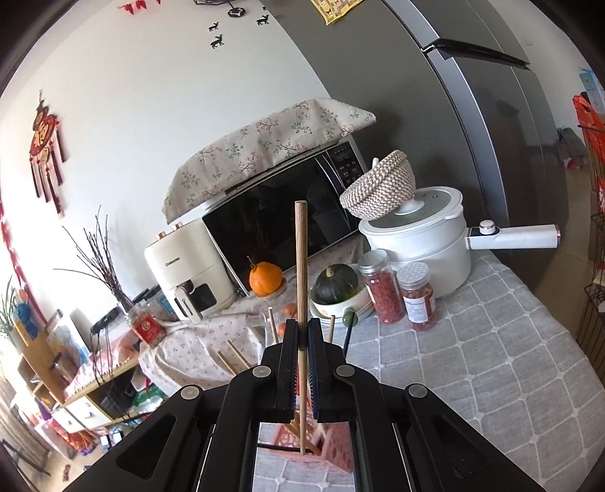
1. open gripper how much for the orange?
8.0 cm.
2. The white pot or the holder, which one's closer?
The holder.
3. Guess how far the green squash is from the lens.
50.0 cm.
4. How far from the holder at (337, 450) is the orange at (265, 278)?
37.6 cm.
